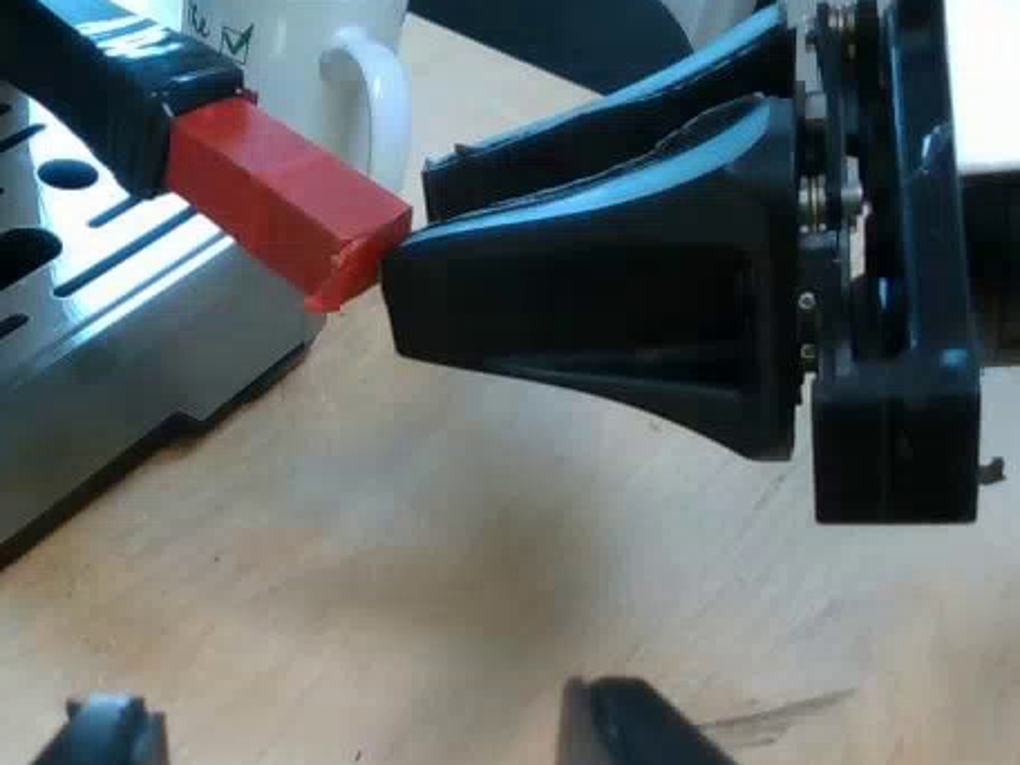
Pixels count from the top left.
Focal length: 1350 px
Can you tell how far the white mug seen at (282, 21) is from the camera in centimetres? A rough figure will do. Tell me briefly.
Around 46 cm.
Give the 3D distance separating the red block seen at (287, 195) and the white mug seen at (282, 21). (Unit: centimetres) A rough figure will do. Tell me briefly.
Somewhere around 23 cm.
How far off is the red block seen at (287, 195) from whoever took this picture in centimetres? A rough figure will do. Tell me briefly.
That's 25 cm.
